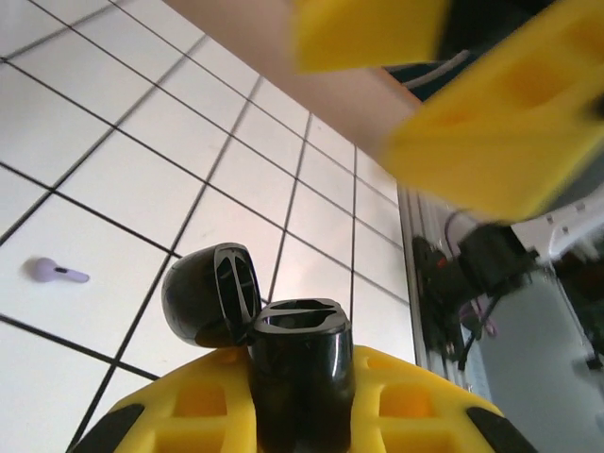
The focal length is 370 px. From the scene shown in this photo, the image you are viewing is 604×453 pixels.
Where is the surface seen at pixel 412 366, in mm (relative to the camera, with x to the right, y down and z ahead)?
(24, 29, 78)

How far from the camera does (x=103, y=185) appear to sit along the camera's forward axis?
0.31m

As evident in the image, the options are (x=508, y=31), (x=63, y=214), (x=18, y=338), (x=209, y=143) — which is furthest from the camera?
(x=209, y=143)

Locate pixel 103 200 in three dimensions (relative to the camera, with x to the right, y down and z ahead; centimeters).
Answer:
(-16.2, -2.3, 30.5)

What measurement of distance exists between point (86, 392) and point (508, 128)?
0.850 ft

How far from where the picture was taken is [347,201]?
53.8cm

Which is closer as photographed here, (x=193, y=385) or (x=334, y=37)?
(x=193, y=385)

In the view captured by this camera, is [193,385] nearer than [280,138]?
Yes

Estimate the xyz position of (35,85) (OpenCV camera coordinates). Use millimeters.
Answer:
(-235, -127, 327)

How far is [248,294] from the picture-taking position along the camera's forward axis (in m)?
0.09

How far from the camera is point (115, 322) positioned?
25.8 cm

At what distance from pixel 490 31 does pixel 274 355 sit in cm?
13.4

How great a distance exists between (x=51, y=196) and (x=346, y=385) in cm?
29.5

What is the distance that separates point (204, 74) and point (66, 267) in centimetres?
33.9

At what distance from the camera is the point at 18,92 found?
313mm

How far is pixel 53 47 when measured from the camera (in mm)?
365

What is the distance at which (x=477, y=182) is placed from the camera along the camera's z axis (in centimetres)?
7.8

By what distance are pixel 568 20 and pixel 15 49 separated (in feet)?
1.40

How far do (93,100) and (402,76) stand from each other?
1.626ft

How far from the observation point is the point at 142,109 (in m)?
0.39

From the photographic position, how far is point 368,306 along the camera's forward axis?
1.423 ft

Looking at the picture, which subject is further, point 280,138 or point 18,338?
point 280,138

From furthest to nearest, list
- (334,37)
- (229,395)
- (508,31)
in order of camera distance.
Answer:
1. (508,31)
2. (334,37)
3. (229,395)
